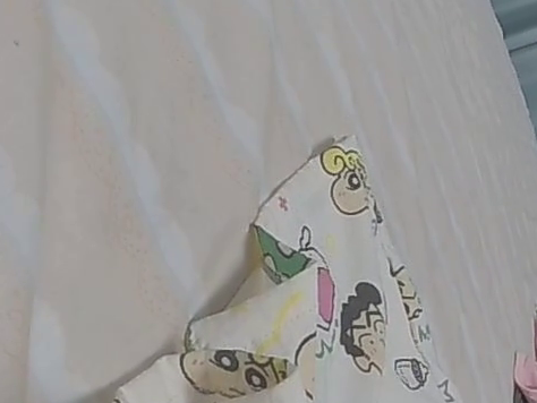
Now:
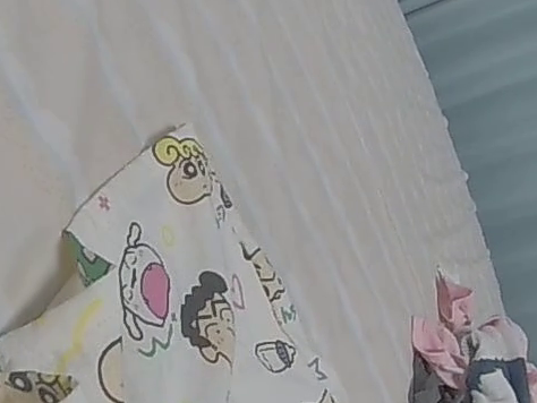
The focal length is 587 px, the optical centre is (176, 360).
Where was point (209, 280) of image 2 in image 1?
[364, 290]
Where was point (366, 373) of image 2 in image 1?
[478, 402]
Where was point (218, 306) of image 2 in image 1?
[372, 317]
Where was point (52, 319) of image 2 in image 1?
[251, 307]
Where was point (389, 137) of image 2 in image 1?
[499, 172]
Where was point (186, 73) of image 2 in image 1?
[343, 88]
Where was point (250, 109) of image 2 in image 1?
[393, 130]
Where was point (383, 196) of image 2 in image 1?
[494, 229]
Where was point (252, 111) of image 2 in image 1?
[394, 133]
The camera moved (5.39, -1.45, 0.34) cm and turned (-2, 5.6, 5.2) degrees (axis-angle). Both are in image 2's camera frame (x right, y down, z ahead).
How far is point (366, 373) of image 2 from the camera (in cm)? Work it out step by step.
Same point in image 1: (478, 402)
Lens distortion: too large to triangulate
Depth by eye: about 53.3 cm
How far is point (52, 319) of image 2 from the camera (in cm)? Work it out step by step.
Same point in image 1: (251, 307)
Lens distortion: small
With the camera's turn undone = (251, 307) rotated by (2, -5.6, -5.2) degrees = (187, 283)
Disparity in x = 187 - 52 = 135 px
Pixels from centre = 187 - 176 = 11 px
Depth = (focal length * move right - pixels from centre * move ahead) / disparity = (587 * 5.39 - 11 * 0.34) / 135 = (3163.93 - 3.74) / 135 = 3160.19 / 135 = 23.4 cm
